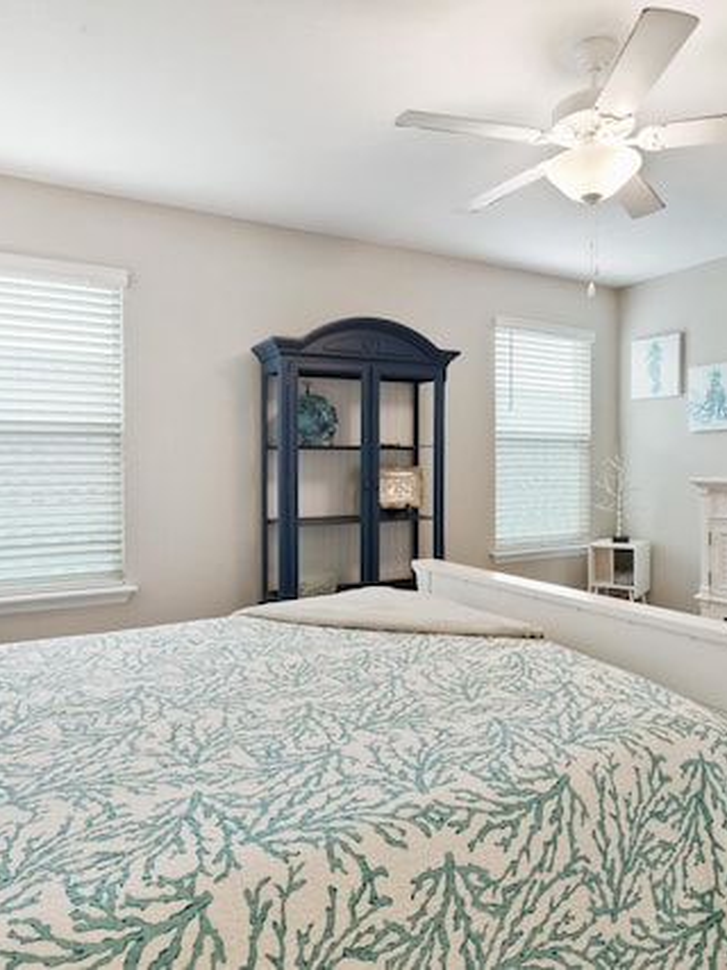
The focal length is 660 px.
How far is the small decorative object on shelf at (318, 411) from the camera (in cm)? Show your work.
Endpoints: (308, 383), (308, 445)
Physical span ≈ 33.9 cm
Apparent span = 445 - 383 = 62 px
Depth = focal length · physical span / apparent span = 660 · 33.9 / 62 = 360.9 cm
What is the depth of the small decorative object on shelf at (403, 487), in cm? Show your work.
Endpoints: (400, 466), (400, 509)
Physical span ≈ 24.6 cm
Apparent span = 509 - 466 = 43 px
Depth = focal length · physical span / apparent span = 660 · 24.6 / 43 = 377.6 cm
